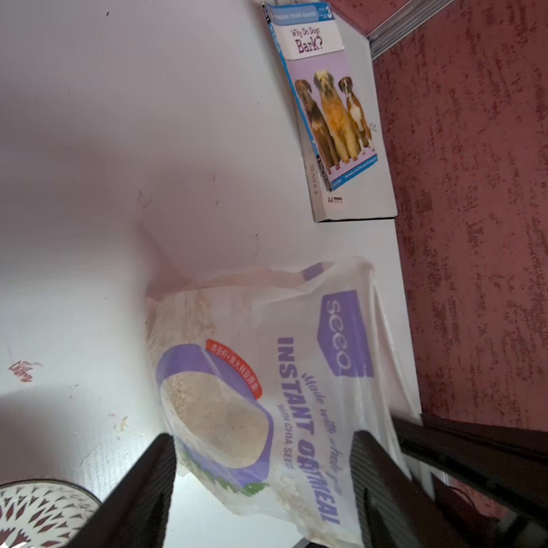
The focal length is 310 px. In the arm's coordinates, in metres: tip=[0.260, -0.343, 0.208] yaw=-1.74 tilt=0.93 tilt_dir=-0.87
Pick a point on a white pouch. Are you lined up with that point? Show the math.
White pouch: at (271, 347)
Where the gripper would land if lowered straight down: (99, 379)
Error right in the picture ≈ 0.027 m
Error up in the picture ≈ 0.027 m
Picture right, in the arm's axes = (cos(yaw), sin(yaw)) = (cos(-1.74), sin(-1.74)) = (-0.168, -0.986)
Picture up, in the arm's axes = (-sin(yaw), cos(yaw)) = (0.986, -0.168)
Move = error right · picture right + error up · picture up = 0.027 · (-0.168, -0.986) + 0.027 · (0.986, -0.168) = (0.022, -0.031) m
Target = tip + move = (0.260, -0.343) + (0.022, -0.031) = (0.282, -0.374) m
Distance to move = √(0.022² + (-0.031)²) = 0.038 m
Lined up (within 0.02 m)? 0.038 ≥ 0.02, so no
